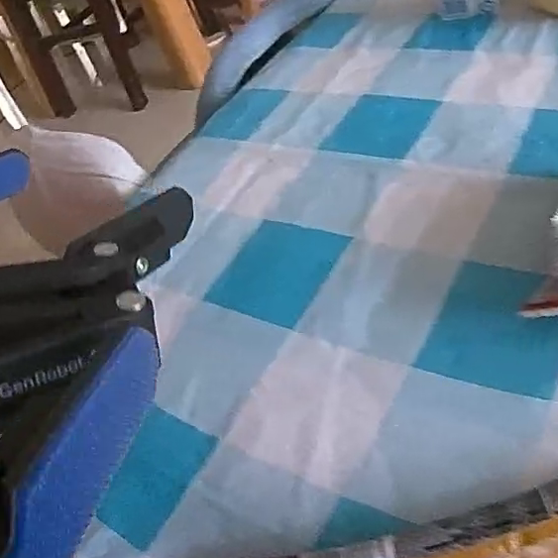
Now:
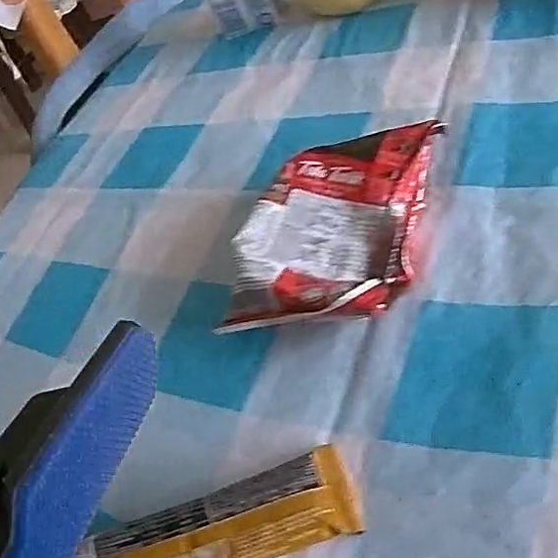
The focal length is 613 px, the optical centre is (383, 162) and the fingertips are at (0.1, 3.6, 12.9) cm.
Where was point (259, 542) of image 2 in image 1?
out of view
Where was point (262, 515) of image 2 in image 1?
out of view
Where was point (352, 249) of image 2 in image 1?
out of view
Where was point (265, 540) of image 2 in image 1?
out of view
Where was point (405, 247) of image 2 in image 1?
out of view
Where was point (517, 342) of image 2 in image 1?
out of view
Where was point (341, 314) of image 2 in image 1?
out of view
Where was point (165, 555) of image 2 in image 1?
[490, 555]
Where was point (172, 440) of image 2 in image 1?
[459, 430]
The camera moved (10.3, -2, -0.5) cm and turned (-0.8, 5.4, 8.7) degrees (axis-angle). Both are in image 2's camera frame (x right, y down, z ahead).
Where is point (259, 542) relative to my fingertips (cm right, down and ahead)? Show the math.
In image 1: out of view, so can't triangulate
Depth ≈ 15.8 cm
Right of the camera ≈ -3.8 cm
Down from the camera ≈ 11.6 cm
Offset = (right, down, depth) - fingertips = (-3.8, 11.6, 15.8) - (0.1, 3.6, 12.9) = (-3.9, 8.0, 2.9) cm
Between the fingers? no
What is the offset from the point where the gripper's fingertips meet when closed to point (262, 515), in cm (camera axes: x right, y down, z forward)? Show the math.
In image 1: out of view, so can't triangulate
Depth ≈ 16.3 cm
Right of the camera ≈ -3.7 cm
Down from the camera ≈ 10.9 cm
Offset = (right, down, depth) - fingertips = (-3.7, 10.9, 16.3) - (0.1, 3.6, 12.9) = (-3.8, 7.3, 3.4) cm
Between the fingers? no
